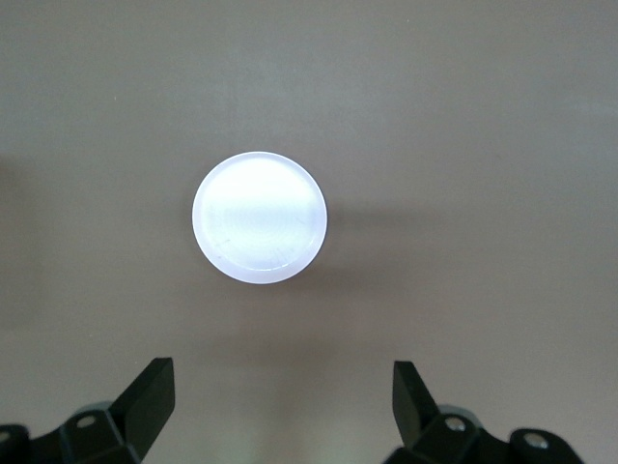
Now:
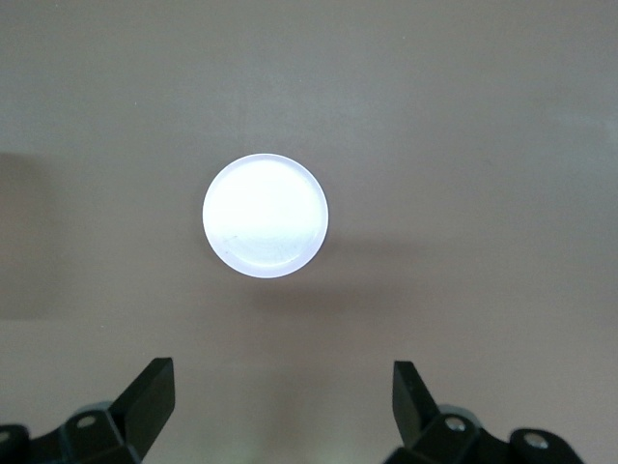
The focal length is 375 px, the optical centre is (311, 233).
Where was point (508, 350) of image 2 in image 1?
[515, 352]
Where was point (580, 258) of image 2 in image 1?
[594, 257]
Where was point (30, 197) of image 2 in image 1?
[7, 201]
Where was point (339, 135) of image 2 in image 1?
[337, 130]
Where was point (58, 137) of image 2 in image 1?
[33, 136]
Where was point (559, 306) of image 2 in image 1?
[570, 307]
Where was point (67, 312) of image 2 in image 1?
[53, 321]
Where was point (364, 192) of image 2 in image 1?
[365, 191]
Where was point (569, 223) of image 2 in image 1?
[582, 220]
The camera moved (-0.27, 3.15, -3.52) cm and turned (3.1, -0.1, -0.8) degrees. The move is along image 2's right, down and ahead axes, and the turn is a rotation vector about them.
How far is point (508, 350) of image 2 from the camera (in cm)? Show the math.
In image 1: (515, 352)
Lens distortion: small
Corrected for the turn = (515, 352) rotated by (-3.1, 0.1, 0.8) degrees = (518, 378)
Disparity in y = 378 - 350 = 28 px
Pixels from centre = 378 - 233 = 145 px
Depth = (focal length × move down - pixels from centre × move ahead) / disparity = (375 × 3.15 - 145 × (-3.52)) / 28 = (1181.25 - (-510.4)) / 28 = 1691.65 / 28 = 60.4 cm
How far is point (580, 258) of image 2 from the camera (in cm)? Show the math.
In image 1: (594, 257)
Lens distortion: small
Corrected for the turn = (594, 257) rotated by (-3.1, 0.1, 0.8) degrees = (596, 281)
Disparity in y = 281 - 258 = 23 px
Pixels from centre = 281 - 233 = 48 px
Depth = (focal length × move down - pixels from centre × move ahead) / disparity = (375 × 3.15 - 48 × (-3.52)) / 23 = (1181.25 - (-168.96)) / 23 = 1350.21 / 23 = 58.7 cm
